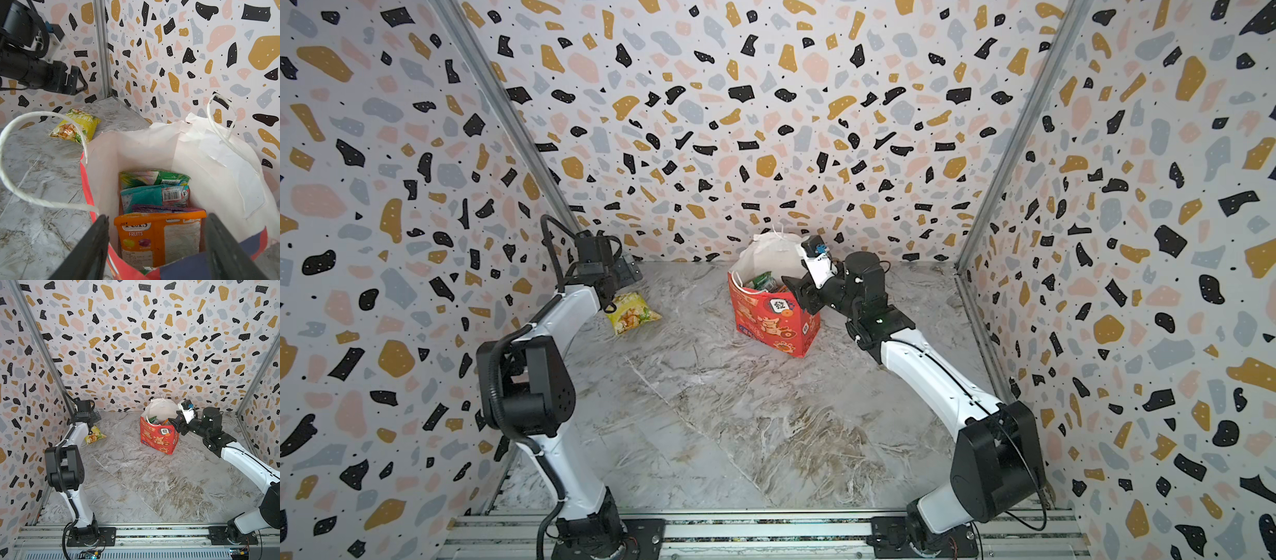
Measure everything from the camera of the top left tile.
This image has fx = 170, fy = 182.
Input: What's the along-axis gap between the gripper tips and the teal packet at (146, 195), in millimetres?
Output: 171 millimetres
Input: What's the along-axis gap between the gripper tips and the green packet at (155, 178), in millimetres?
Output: 190 millimetres
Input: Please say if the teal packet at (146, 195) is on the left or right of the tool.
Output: left
